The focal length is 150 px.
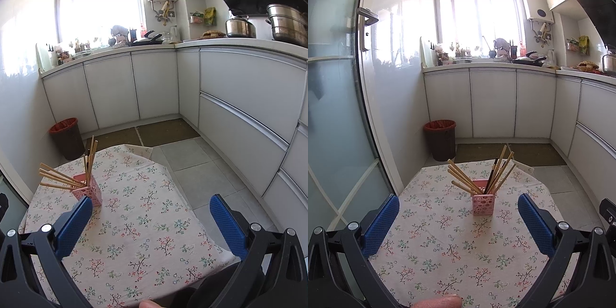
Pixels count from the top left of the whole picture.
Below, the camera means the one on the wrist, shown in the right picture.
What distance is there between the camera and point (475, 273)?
28.3 centimetres

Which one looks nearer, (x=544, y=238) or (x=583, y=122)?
(x=544, y=238)

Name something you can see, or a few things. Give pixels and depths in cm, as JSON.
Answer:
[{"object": "floral desk", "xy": [436, 248], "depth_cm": 35.5}, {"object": "pink holder", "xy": [482, 203], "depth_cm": 43.0}]

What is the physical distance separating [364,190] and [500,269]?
1.516 feet

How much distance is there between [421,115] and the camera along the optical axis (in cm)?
115.2

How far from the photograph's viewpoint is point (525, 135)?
133.8 cm

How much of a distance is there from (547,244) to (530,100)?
4.377 feet

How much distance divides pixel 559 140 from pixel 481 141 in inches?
30.17

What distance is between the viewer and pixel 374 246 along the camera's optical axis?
2.55 inches

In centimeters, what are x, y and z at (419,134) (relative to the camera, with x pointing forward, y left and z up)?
(111.4, 33.5, 15.5)

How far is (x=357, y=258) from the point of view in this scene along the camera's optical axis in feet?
0.13

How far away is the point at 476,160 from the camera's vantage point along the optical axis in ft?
3.96

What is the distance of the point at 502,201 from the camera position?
50.0 cm

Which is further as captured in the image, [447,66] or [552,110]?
[552,110]

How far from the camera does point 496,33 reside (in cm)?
133.0

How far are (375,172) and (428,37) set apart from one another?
1428mm

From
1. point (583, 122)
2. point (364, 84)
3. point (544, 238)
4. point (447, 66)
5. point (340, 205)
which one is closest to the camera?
point (544, 238)

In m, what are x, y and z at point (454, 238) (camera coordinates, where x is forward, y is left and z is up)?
(0.387, 0.022, -0.254)
